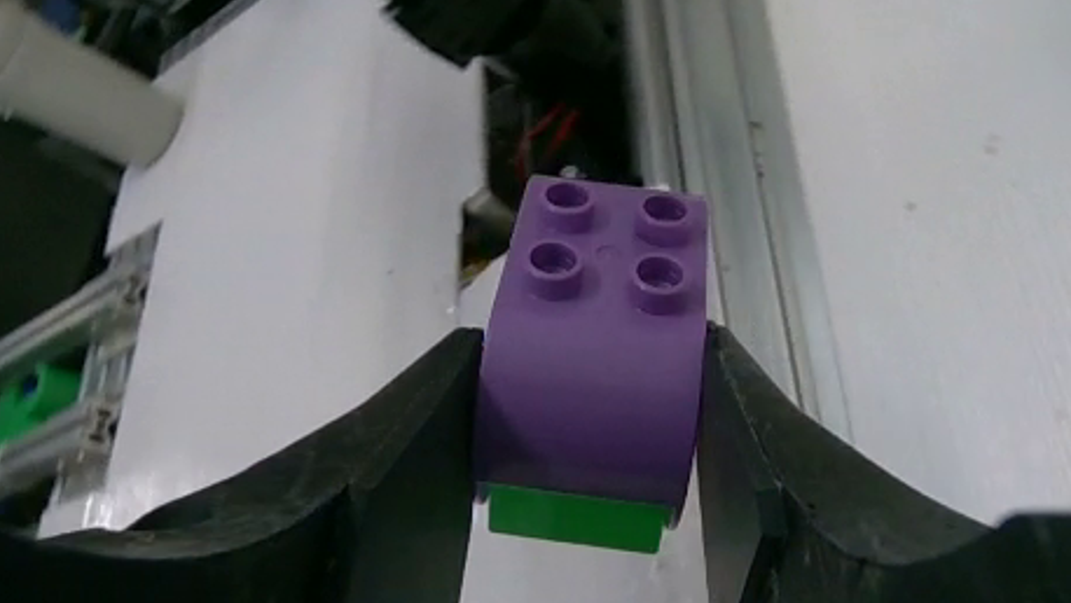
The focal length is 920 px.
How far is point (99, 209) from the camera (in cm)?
196.0
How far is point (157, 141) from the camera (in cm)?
85.9
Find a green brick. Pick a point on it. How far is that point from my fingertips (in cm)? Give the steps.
Where the fingertips would meet: at (587, 345), depth ≈ 14.9 cm
Green brick: at (522, 513), depth ≈ 14.2 cm
Ahead = object depth - fingertip depth = 14.2 - 14.9 = -0.7 cm
Right of the fingertips ≈ -1.0 cm
Down from the fingertips ≈ 2.5 cm
Straight-line distance = √(ahead² + right² + down²) = √((-0.7)² + (-1.0)² + 2.5²) = 2.8 cm
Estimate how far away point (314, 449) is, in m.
0.092
